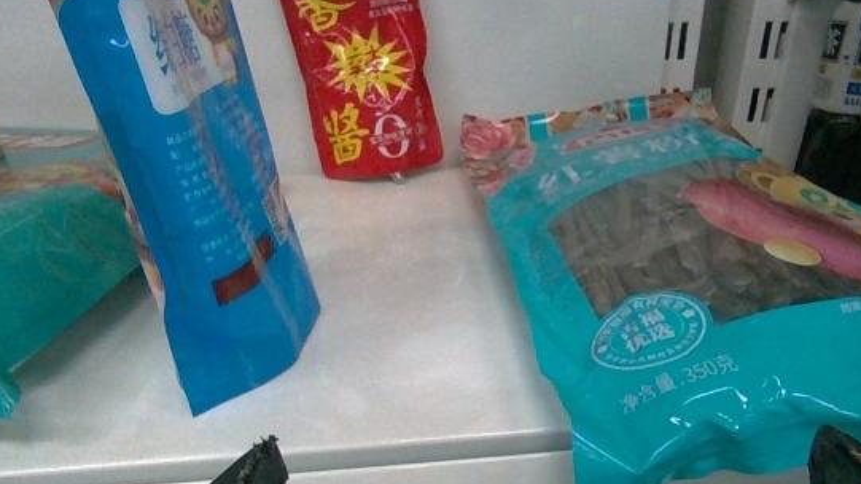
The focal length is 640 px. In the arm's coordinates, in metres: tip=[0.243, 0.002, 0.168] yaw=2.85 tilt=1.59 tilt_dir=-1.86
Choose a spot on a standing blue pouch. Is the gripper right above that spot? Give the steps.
Standing blue pouch: pixel (185, 169)
Spot straight below the gripper: below the picture
Offset right in the picture ~ -0.105 m
Offset up in the picture ~ 0.130 m
Picture right, in the arm's axes = (cos(yaw), sin(yaw)) = (cos(2.85), sin(2.85)) = (-0.958, 0.287)
Picture up, in the arm's axes = (-sin(yaw), cos(yaw)) = (-0.287, -0.958)
Move = offset right * picture right + offset up * picture up = -0.105 * (-0.958, 0.287) + 0.130 * (-0.287, -0.958) = (0.063, -0.155) m
New position = tip + move = (0.243, 0.002) + (0.063, -0.155) = (0.306, -0.153) m
Length of the move = sqrt(0.063**2 + (-0.155)**2) = 0.167 m
Lined up (within 0.02 m)? 0.167 >= 0.02, so no
